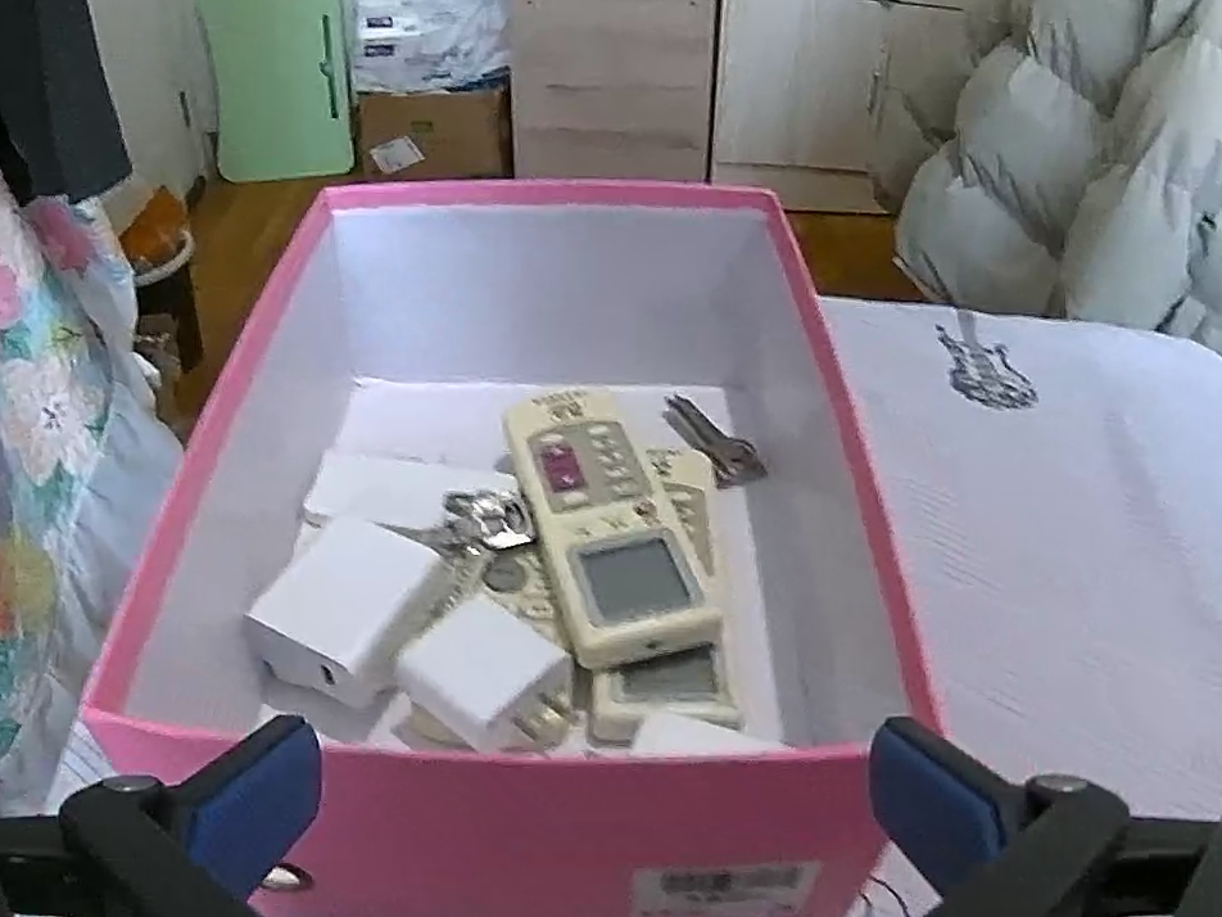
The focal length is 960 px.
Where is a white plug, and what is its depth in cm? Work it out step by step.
Location: (334, 619)
Endpoints: (300, 684), (385, 529)
Apparent span = sqrt((385 - 300)**2 + (684 - 529)**2) = 177 px
True span ~ 6.4 cm
Distance = focal length * true span / apparent span = 960 * 6.4 / 177 = 34.7 cm
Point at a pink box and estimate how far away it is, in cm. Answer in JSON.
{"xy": [413, 312], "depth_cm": 45.8}
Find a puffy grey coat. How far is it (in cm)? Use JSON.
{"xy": [1098, 156], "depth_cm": 94.2}
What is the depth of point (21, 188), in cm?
97.9
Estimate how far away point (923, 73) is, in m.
1.375
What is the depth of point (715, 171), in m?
2.171
